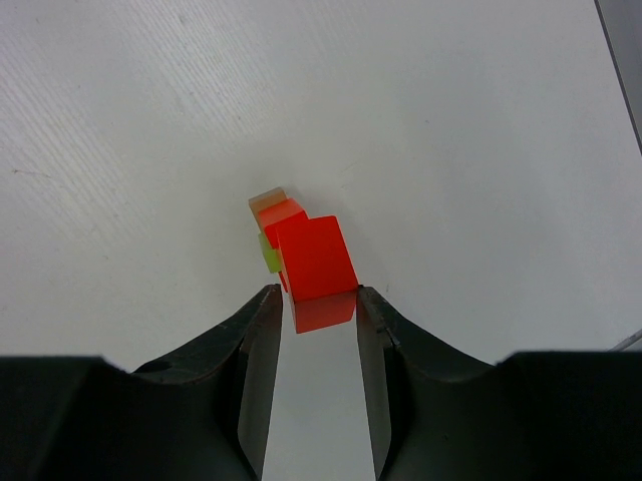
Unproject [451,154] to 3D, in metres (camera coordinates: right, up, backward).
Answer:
(0.101, 0.063, -0.295)

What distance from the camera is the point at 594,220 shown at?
331 mm

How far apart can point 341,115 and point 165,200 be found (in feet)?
0.439

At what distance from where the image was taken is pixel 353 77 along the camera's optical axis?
0.270m

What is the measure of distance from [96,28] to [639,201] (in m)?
0.433

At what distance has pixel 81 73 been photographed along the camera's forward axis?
24.0 cm

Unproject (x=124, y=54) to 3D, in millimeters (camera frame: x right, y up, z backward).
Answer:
(-119, 114, -242)

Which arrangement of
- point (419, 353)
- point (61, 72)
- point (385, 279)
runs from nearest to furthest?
1. point (419, 353)
2. point (61, 72)
3. point (385, 279)

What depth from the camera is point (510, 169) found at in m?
0.306

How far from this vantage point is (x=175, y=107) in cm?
25.4

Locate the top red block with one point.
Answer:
(316, 255)

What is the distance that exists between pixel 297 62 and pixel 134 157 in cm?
12.4

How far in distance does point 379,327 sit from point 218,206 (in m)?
0.199

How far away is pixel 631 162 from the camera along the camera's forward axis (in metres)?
0.325

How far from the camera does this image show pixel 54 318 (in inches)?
10.62

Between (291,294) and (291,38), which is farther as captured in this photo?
(291,38)

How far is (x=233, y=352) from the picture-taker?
0.083 metres

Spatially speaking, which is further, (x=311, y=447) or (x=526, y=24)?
(x=311, y=447)
